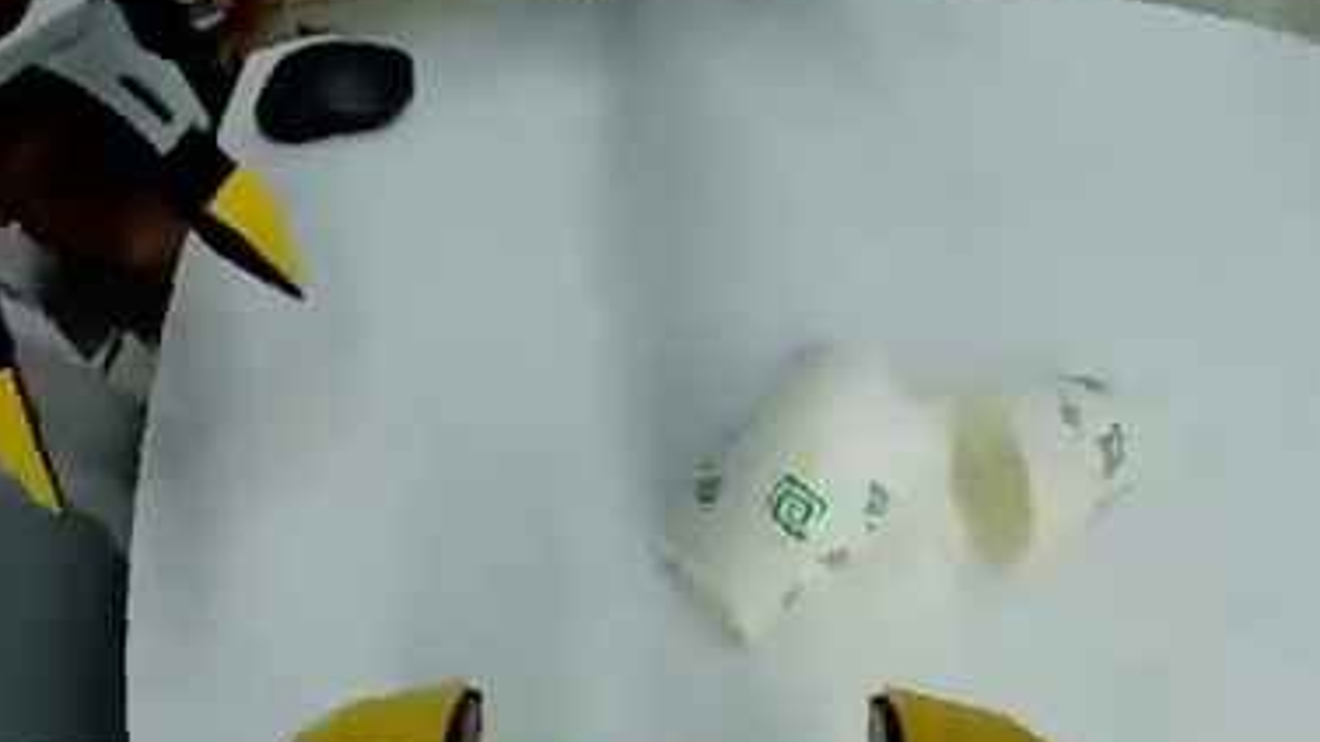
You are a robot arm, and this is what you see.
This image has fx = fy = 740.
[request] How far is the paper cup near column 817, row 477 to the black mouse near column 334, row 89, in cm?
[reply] approx 33.1cm
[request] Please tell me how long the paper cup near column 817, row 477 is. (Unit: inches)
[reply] 3.7in.
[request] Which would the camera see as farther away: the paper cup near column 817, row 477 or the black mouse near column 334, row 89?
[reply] The black mouse is deeper.
